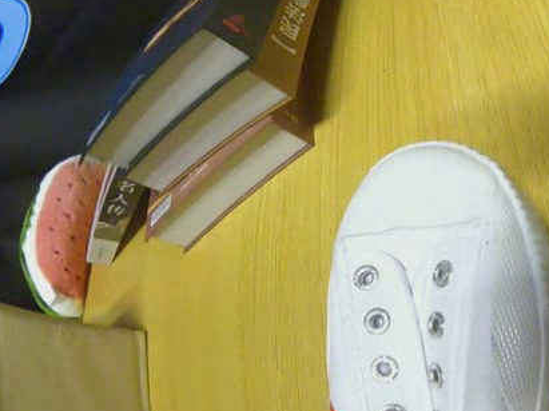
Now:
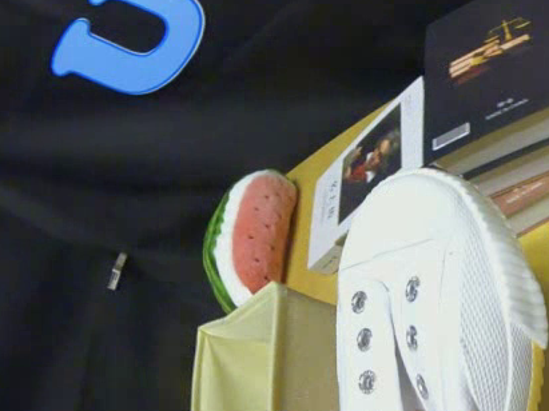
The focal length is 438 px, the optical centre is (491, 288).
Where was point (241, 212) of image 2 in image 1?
[45, 204]
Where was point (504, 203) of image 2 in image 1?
[178, 193]
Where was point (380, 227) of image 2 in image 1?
moved
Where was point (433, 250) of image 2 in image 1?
moved
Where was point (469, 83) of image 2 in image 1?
[146, 56]
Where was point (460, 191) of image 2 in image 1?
moved
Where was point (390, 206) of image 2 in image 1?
moved
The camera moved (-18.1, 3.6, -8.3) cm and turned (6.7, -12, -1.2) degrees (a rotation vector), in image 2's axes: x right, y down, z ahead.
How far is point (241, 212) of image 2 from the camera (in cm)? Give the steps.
Same point in image 1: (45, 204)
Lens distortion: too large to triangulate
Depth ≈ 61.1 cm
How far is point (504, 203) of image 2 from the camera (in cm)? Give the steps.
Same point in image 1: (178, 193)
Lens distortion: too large to triangulate
Depth ≈ 38.7 cm
